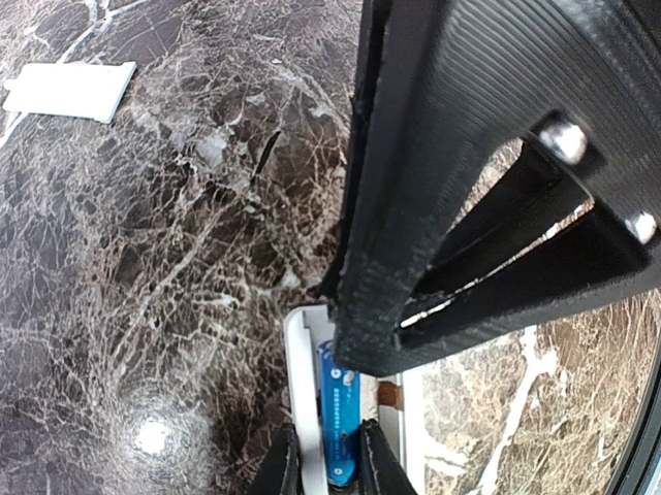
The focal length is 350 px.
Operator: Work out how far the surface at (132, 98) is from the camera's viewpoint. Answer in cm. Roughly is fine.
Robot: 11cm
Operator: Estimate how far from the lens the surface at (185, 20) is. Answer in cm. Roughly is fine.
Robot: 12cm
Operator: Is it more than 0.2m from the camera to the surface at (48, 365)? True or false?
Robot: false
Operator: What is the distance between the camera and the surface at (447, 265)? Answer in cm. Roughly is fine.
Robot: 8cm
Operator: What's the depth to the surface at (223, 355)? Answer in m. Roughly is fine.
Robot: 0.10m
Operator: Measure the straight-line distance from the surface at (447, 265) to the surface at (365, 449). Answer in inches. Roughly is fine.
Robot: 2in
